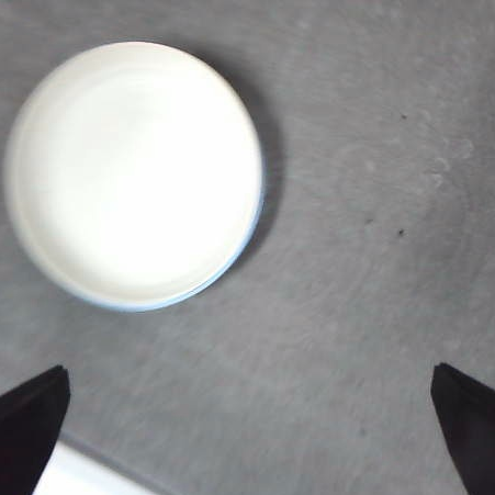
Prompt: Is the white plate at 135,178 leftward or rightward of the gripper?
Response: left

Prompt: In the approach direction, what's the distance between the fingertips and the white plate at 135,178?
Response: Approx. 0.299 m.

